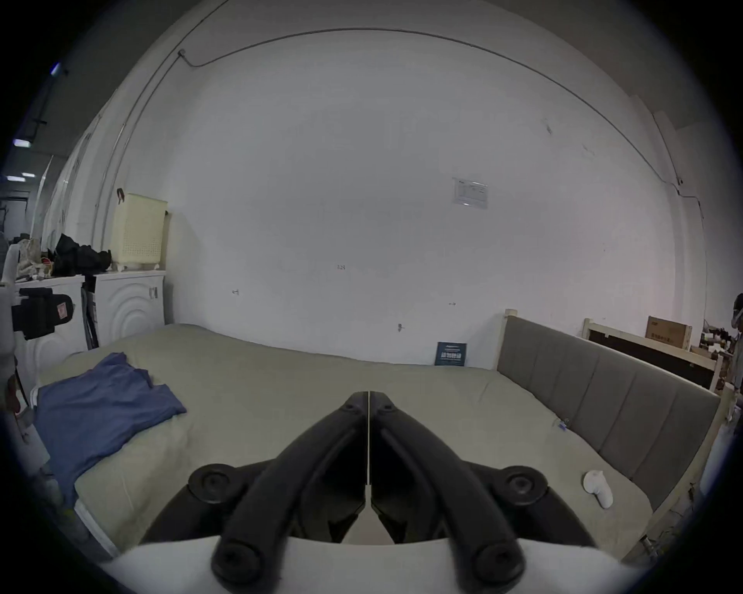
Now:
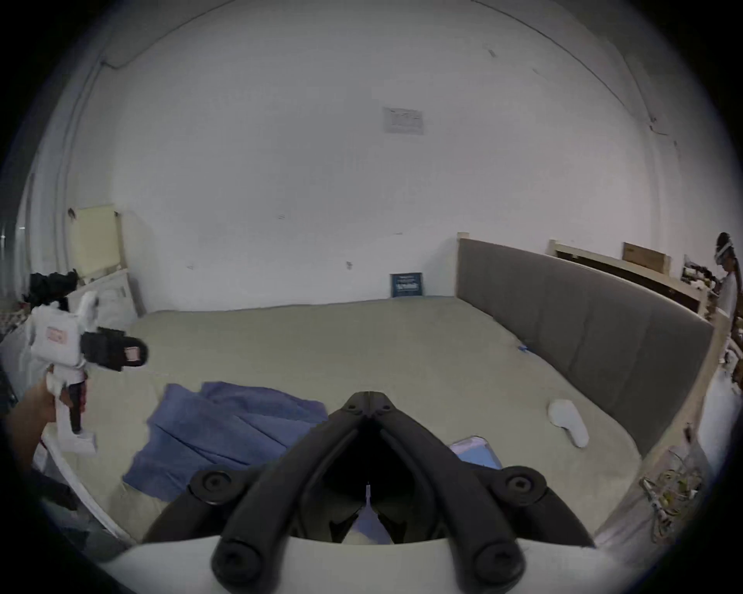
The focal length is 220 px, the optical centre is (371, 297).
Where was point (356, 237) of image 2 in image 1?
[412, 301]
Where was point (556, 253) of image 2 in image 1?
[589, 332]
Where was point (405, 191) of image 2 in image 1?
[463, 263]
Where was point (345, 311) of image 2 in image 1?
[392, 373]
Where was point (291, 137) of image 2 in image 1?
[363, 189]
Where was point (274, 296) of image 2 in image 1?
[318, 342]
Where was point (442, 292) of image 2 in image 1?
[484, 365]
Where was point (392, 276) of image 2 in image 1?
[440, 344]
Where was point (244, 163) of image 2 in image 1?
[312, 204]
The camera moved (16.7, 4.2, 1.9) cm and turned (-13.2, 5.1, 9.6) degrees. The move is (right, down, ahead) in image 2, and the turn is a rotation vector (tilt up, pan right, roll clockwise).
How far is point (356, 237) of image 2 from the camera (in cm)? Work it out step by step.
Same point in image 1: (412, 301)
Lens distortion: small
Corrected for the turn = (412, 301) rotated by (13.2, -5.1, -9.6) degrees = (389, 245)
Shift in x = 389 − 356 = 33 px
Pixels from centre = 389 − 371 = 18 px
Depth = (focal length × move right − pixels from centre × move ahead) ÷ shift = (220 × 16.7 − 18 × 1.9) ÷ 33 = (3674 − 34.2) ÷ 33 = 3639.8 ÷ 33 = 110.3 cm
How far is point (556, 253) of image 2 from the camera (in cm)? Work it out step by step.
Same point in image 1: (589, 332)
Lens distortion: too large to triangulate
Estimated depth ≈ 121.5 cm
